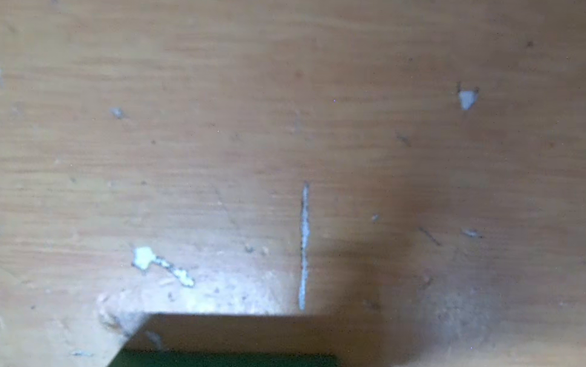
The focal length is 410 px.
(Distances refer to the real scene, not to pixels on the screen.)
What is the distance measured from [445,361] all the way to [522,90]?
66 millimetres

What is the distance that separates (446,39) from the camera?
8.5cm

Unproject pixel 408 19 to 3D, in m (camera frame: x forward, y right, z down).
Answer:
(0.085, 0.024, -0.030)

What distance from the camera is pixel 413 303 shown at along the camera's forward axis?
10.0cm

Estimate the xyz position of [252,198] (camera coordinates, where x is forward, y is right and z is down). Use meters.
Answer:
(0.098, -0.009, 0.004)

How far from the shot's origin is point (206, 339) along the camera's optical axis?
0.362ft

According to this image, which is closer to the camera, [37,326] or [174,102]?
[174,102]

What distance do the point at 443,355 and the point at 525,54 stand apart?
0.232ft

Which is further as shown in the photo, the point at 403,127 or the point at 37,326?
the point at 37,326

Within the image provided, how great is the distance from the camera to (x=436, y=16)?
3.33 inches

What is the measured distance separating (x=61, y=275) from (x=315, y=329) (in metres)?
0.069

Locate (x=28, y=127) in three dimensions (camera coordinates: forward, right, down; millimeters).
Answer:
(101, -60, -11)

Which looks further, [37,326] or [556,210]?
[37,326]

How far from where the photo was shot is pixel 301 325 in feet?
0.346

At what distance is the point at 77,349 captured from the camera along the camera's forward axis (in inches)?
4.56

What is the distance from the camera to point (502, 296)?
0.097 meters

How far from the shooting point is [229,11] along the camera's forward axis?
0.292ft

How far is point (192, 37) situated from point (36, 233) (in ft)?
0.204

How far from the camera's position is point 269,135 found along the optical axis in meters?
0.094

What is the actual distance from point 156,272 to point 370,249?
5.5 cm

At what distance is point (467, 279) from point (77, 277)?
0.332 feet
